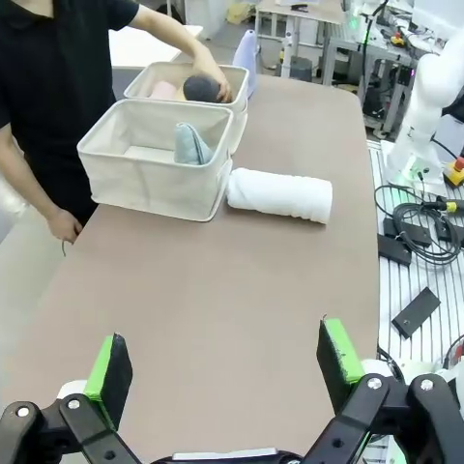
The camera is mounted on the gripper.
Question: What is the depth value of the white towel located at (x=272, y=193)? Measure in inches.
Answer: 25.9 in

Question: Does the white towel located at (x=272, y=193) measure less than 1 in from side to side?
Answer: no

Question: Need to know how long the white towel located at (x=272, y=193) is before moving on. Measure in inches.
Answer: 8.1 in

